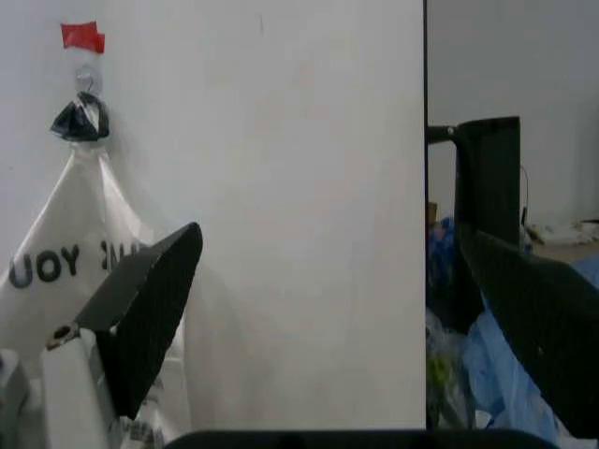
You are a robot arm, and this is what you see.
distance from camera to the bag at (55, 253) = 0.433 meters
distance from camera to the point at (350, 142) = 0.474 meters
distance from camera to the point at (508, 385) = 0.530 meters
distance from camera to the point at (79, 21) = 0.440 meters
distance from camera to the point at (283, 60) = 0.457 meters
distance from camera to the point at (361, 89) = 0.467 meters
